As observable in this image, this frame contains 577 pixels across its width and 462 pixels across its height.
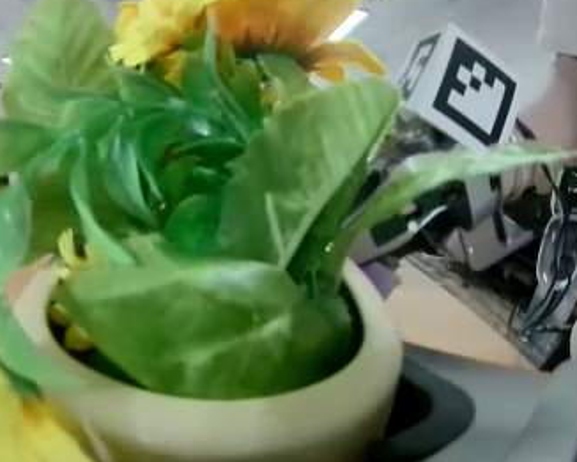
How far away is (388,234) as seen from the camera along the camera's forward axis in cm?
18.1

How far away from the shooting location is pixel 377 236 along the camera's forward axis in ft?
0.598

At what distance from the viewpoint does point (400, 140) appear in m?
0.194

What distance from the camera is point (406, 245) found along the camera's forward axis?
0.202 m

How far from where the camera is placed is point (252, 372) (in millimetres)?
74

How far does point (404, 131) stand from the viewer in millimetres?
189

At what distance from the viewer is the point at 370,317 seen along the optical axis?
0.096m

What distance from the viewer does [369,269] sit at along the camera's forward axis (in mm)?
206
